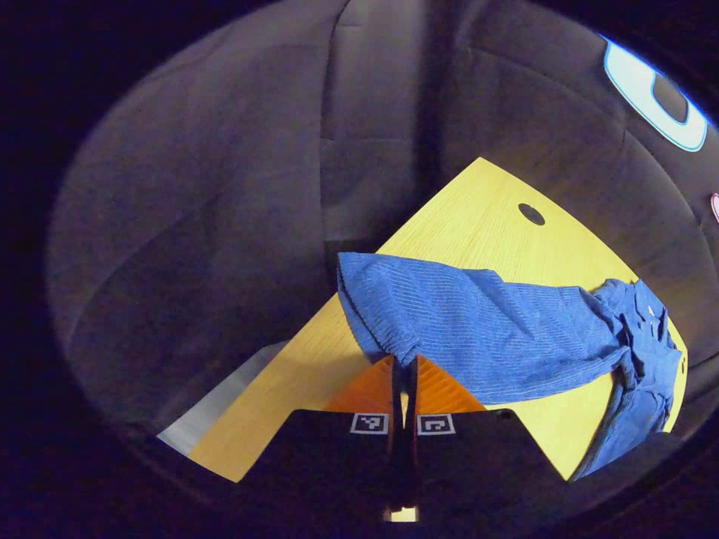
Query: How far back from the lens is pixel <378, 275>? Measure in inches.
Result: 8.1 in
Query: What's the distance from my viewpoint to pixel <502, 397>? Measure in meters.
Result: 0.144 m
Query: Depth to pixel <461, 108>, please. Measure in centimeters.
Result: 35.1 cm
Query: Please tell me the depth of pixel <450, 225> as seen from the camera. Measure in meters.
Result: 0.288 m
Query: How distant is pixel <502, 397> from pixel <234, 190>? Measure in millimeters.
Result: 549 mm
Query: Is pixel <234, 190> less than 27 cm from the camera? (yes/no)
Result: no
